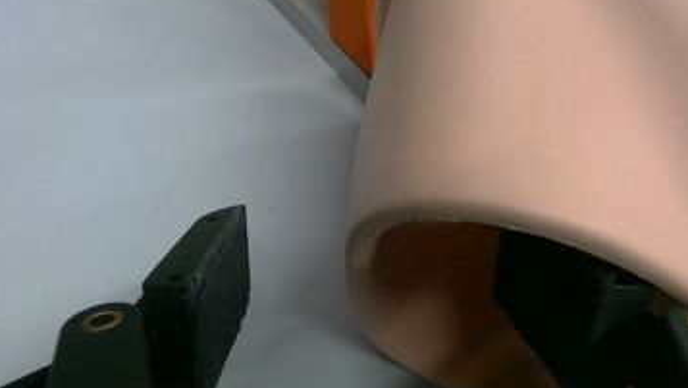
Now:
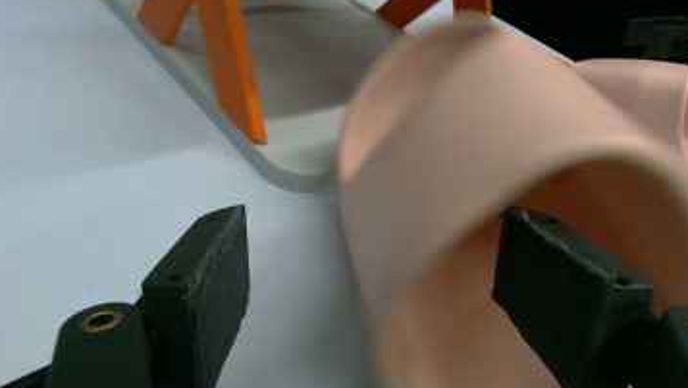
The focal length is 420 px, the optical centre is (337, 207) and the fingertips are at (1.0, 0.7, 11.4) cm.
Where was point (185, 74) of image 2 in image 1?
[293, 3]
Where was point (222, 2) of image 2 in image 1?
out of view
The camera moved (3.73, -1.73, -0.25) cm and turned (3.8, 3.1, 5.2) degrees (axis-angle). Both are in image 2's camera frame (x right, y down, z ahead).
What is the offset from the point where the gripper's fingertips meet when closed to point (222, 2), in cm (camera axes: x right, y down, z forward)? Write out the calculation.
In image 1: out of view, so can't triangulate
Estimated depth: about 19.5 cm
Right of the camera = (x - centre x) * depth / focal length = (222 - 337) * 19.5 / 420 = -5.3 cm
Down from the camera = (y - centre y) * depth / focal length = (2 - 207) * 19.5 / 420 = -9.5 cm
Offset = (right, down, depth) - fingertips = (-5.3, -9.5, 19.5) - (1.0, 0.7, 11.4) = (-6.3, -10.2, 8.1) cm
Between the fingers? no
